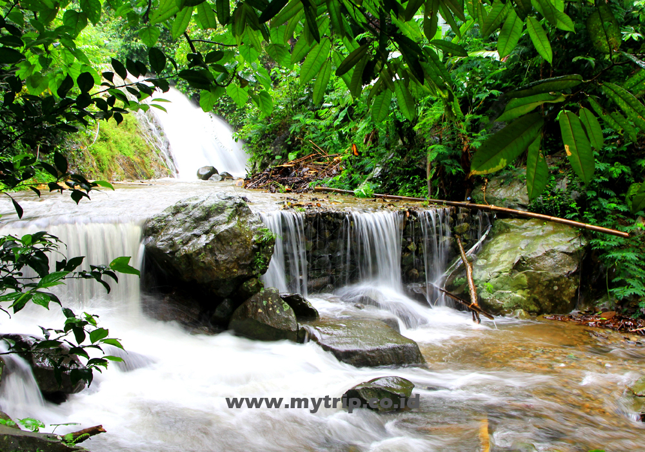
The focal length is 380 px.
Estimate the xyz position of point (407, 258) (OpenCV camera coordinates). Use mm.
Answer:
(1456, 550, 6461)

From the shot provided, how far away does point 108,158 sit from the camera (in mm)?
10523

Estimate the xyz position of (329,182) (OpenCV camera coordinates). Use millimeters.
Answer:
(184, -1089, 9414)

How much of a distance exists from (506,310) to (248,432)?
14.4 feet

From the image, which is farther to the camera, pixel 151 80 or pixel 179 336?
pixel 179 336

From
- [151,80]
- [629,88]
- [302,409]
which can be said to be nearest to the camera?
[629,88]

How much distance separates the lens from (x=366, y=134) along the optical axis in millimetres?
9133

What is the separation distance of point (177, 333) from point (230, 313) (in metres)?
0.63

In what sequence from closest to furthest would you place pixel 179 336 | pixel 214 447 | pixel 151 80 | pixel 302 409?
pixel 151 80 → pixel 214 447 → pixel 302 409 → pixel 179 336

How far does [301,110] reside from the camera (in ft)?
38.6

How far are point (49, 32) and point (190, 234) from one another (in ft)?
11.4

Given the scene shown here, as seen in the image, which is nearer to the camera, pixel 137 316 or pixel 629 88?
pixel 629 88

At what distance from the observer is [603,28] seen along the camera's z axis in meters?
0.71

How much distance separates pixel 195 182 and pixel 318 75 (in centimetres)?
1068

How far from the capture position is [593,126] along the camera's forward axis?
2.16 feet

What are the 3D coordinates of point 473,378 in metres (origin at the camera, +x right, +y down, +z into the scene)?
(1.47, 1.49, 3.69)

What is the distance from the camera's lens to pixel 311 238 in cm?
589

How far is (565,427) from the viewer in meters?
2.88

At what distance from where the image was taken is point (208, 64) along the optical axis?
54.1 inches

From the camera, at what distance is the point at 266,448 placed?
265cm

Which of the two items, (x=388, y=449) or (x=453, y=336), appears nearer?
(x=388, y=449)

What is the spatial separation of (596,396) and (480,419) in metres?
1.26

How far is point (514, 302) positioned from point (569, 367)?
1.85m
